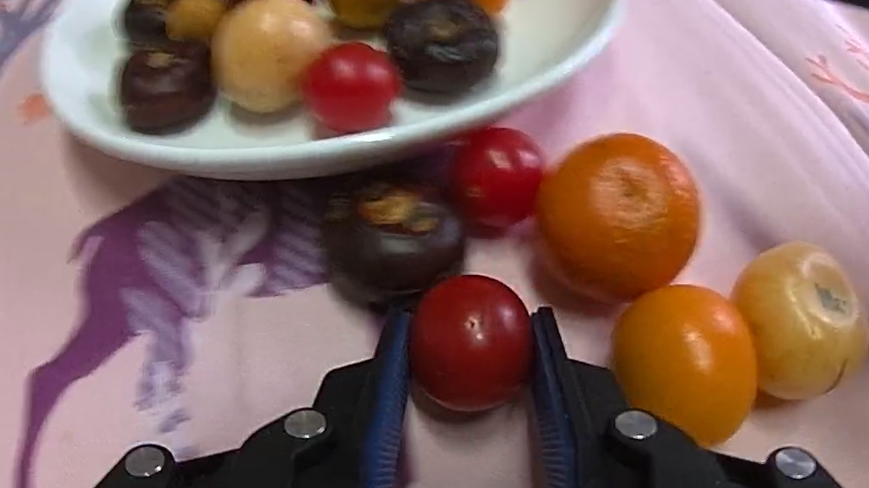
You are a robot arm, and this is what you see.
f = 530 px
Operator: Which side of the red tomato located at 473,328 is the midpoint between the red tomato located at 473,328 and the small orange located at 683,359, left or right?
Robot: right
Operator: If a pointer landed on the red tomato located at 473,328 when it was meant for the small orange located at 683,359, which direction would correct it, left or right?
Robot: right
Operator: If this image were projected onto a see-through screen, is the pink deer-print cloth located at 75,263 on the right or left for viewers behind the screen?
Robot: right
